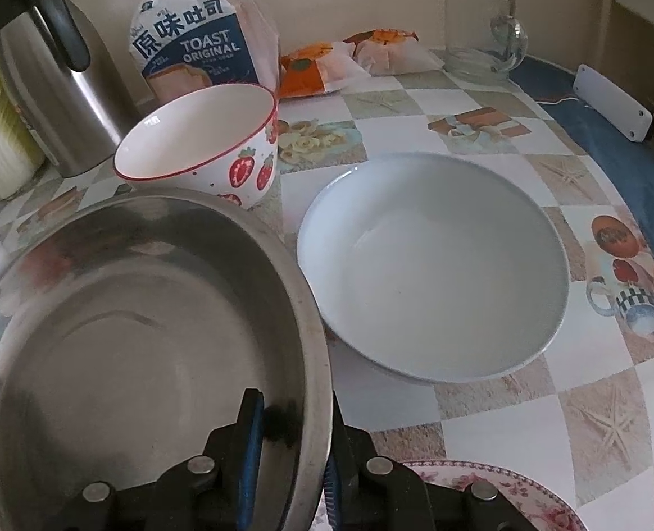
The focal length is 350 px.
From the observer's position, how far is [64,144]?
0.287 meters

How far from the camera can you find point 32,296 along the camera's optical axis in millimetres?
153

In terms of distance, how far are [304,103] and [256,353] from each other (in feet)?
0.889

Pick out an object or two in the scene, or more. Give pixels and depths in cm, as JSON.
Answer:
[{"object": "checked table", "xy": [532, 430], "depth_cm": 13.0}]

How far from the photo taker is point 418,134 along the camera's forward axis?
269 millimetres

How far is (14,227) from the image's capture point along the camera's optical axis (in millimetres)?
279

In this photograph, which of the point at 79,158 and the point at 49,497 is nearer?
the point at 49,497

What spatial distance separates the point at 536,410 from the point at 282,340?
128mm

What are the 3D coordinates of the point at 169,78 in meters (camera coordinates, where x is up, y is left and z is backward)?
(0.190, 0.145, -0.278)

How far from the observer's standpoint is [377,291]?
6.25 inches

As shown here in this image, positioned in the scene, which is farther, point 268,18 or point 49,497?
point 268,18

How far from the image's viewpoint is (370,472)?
69 millimetres

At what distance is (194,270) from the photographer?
15.6cm

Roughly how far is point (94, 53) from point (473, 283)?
404 millimetres

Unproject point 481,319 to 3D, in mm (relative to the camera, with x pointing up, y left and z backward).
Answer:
(-22, -70, -143)

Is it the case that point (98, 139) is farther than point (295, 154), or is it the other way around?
point (98, 139)

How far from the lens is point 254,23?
26.0cm
